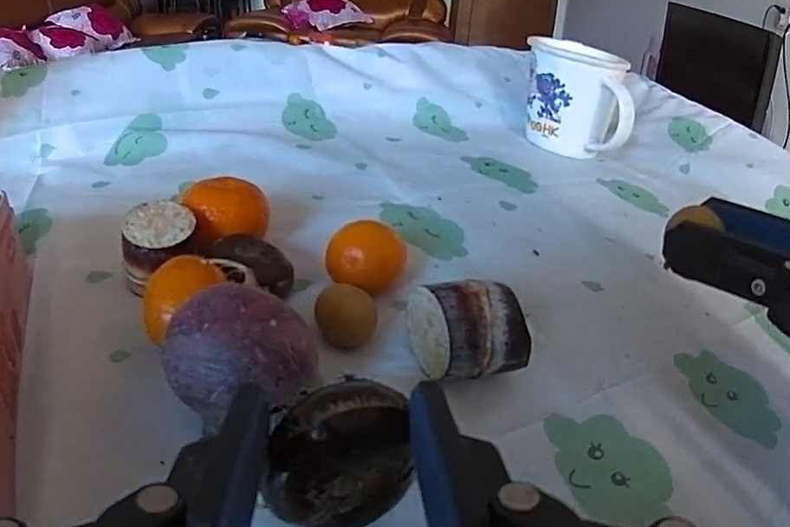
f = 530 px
From the image, the width of the small yellow fruit seen at [346, 314] is estimated at 2.5 cm.
Ranking the small yellow fruit seen at [346, 314] and the dark brown round fruit seen at [341, 466] by depth, the farther comes out as the small yellow fruit.
Going straight from the dark brown round fruit seen at [341, 466] to the small yellow fruit seen at [346, 314] covers 9.8 cm.
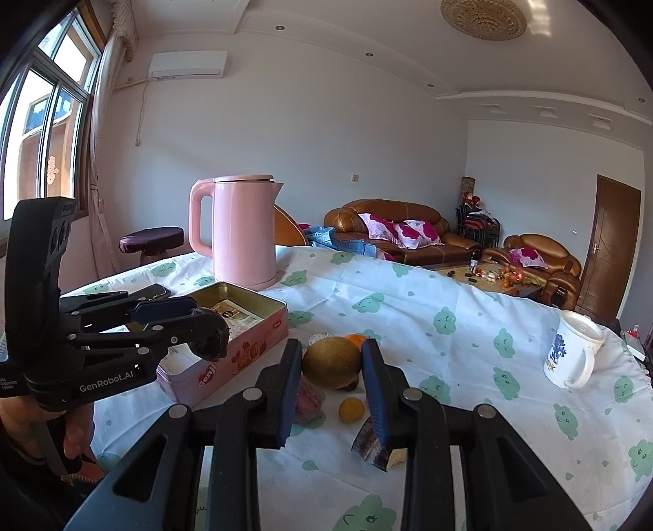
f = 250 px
From the image, the width of the golden-brown round fruit seen at [332, 362] is estimated at 2.6 cm.
Ranking the pink kettle seen at [241, 249] and the pink tin box seen at [187, 377] by depth, the farther comes out as the pink kettle.
Going straight from the pink kettle seen at [241, 249] to the pink tin box seen at [187, 377] covers 30.3 cm.
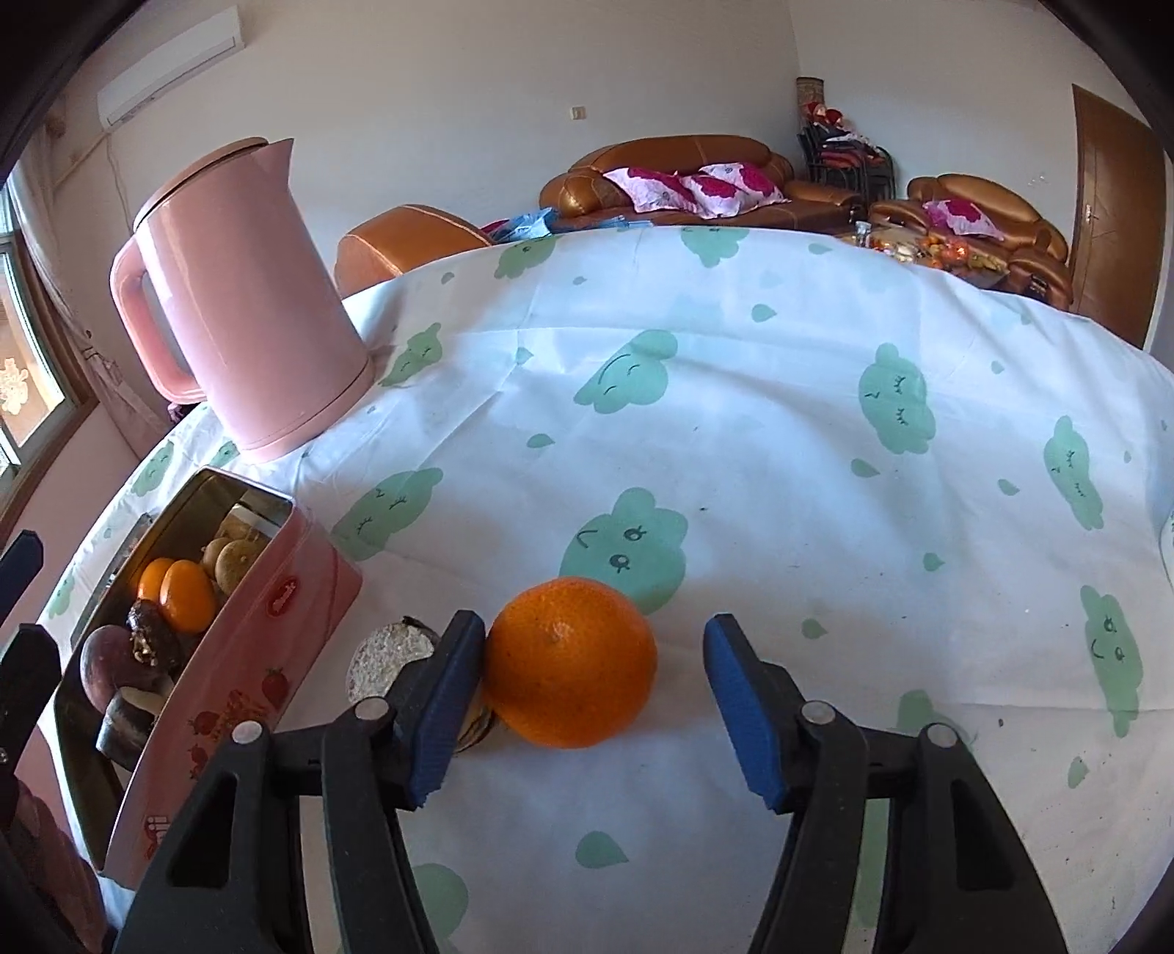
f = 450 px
From the image, the width of the orange seen at [569, 647] is estimated at 4.3 cm.
Ranking the pink kettle seen at [275, 352] and the pink tin box seen at [271, 630] by depth, the farther comes out as the pink kettle.
Going straight from the pink tin box seen at [271, 630] to the pink kettle seen at [275, 352] covers 20.7 cm.
